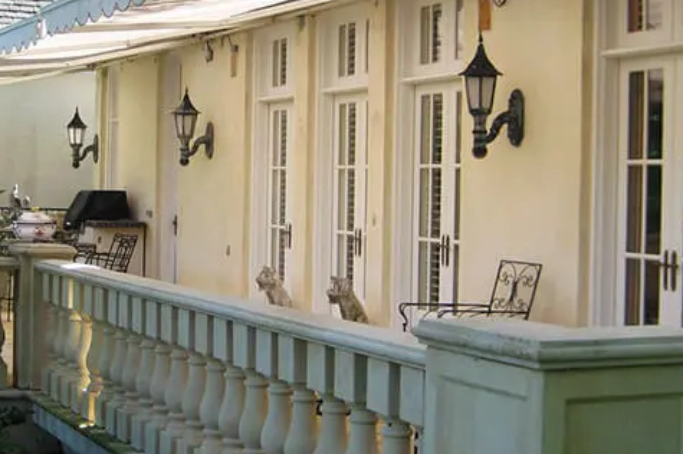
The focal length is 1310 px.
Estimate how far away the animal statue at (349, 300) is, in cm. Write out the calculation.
Endpoints: (331, 276), (356, 322)
Real size ≈ 39.2 cm
Size in the image = sqrt((356 - 331)^2 + (322 - 276)^2) = 52 px
Depth = focal length * real size / size in the image = 1310 * 39.2 / 52 = 987.5 cm
